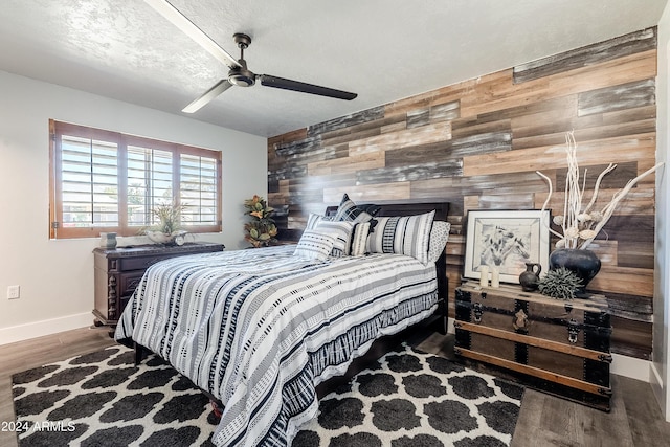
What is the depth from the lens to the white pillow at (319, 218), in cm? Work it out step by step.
Edges: (304, 229), (332, 217)
True size across the line of sight: about 34.7 cm
Size in the image = sqrt((332 - 304)^2 + (229 - 217)^2) = 30 px
Focal length: about 300 px
Distance = focal length * true size / size in the image = 300 * 34.7 / 30 = 347.0 cm
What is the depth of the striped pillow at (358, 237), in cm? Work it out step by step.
Edges: (362, 222), (356, 256)
True size across the line of sight: about 34.0 cm
Size in the image = sqrt((362 - 356)^2 + (256 - 222)^2) = 35 px
Distance = focal length * true size / size in the image = 300 * 34.0 / 35 = 291.4 cm
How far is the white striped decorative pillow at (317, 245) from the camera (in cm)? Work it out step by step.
Edges: (296, 246), (334, 246)
True size across the line of sight: about 34.3 cm
Size in the image = 334 - 296 = 38 px
Distance = focal length * true size / size in the image = 300 * 34.3 / 38 = 270.8 cm
